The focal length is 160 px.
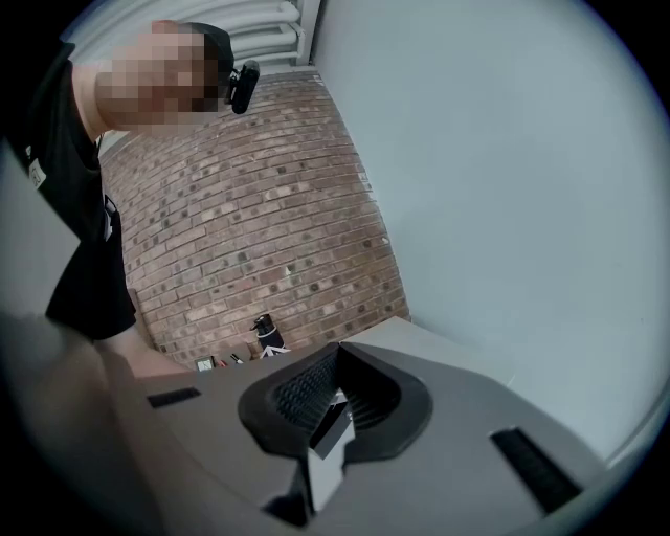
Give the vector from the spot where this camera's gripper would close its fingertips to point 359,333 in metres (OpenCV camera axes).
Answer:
(0.103, 0.286, 0.649)

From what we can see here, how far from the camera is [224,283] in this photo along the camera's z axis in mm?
607

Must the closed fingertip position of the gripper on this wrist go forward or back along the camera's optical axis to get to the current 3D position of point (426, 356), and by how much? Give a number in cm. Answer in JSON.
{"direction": "forward", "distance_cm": 34.7}

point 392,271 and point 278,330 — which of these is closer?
point 278,330

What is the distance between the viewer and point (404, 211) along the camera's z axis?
2.080ft

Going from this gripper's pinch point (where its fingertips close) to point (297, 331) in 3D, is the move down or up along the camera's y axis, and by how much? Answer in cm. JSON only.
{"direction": "down", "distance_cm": 24.8}

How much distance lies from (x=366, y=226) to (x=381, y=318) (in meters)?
0.478

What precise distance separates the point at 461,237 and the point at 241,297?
0.869 meters

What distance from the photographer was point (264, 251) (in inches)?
25.78

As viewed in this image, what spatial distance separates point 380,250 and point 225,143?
39.13 inches

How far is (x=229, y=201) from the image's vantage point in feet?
2.015

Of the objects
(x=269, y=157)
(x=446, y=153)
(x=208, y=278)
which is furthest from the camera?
(x=269, y=157)

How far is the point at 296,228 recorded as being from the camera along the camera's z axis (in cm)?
69.1

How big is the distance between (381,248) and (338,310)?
0.374 m

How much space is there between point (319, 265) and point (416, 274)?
1.456 feet

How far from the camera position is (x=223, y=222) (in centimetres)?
60.8

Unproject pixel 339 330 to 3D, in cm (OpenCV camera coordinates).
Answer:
(-0.3, 31.2, 73.4)

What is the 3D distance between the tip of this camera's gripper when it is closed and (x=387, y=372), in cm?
5.0

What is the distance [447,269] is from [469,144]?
407mm

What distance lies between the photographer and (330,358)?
95 mm

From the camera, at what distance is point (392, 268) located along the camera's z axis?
2.648ft

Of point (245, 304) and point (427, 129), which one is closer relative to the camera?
point (427, 129)

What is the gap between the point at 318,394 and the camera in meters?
0.079

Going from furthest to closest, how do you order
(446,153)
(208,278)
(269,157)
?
(269,157), (208,278), (446,153)

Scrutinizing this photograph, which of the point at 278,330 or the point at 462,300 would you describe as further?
the point at 278,330

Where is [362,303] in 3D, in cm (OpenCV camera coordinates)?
(11.0, 18.4, 76.4)

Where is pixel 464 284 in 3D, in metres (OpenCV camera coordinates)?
(0.424, 0.064, 0.463)
